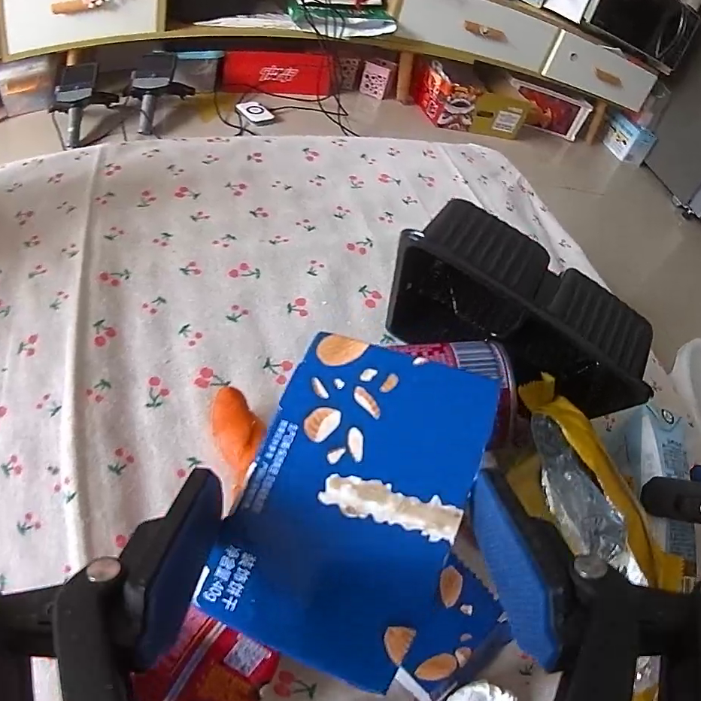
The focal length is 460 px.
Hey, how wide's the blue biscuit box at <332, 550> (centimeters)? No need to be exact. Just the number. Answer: 5
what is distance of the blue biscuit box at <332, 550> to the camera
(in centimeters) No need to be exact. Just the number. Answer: 11
